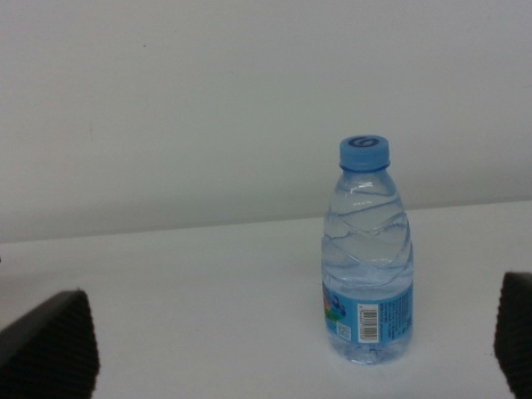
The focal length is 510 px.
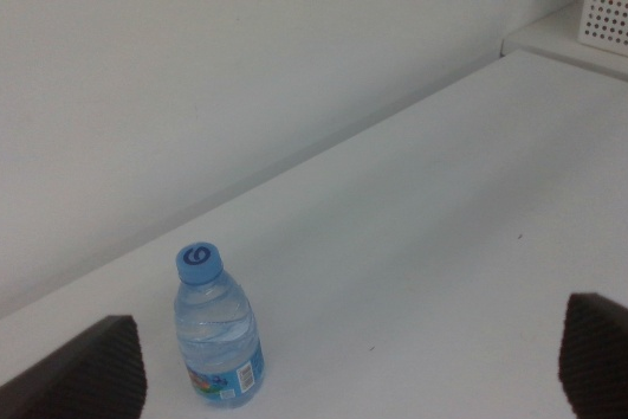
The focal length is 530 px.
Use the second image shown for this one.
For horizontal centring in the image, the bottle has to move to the right.
